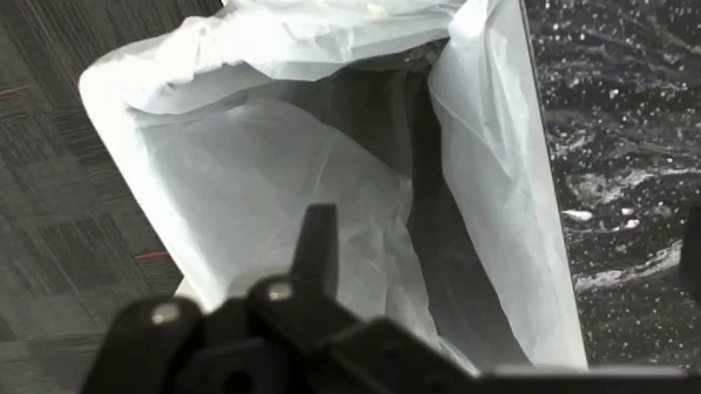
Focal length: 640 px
The bin @ [158, 173] vs the surface at [651, 242]: is the first one farther from the camera?
yes
Tell me how far into the scene the surface at [448, 31] sits, measured from the camera. Round it.
around 36 centimeters
Which is the far one, the surface at [658, 385] or the surface at [397, 297]?
the surface at [397, 297]
Given 20 centimeters, is the surface at [94, 84] nearer the camera than that?
no
Could you work out the distance between the surface at [448, 31] and the bin @ [158, 173]? Round it.
around 22 centimeters
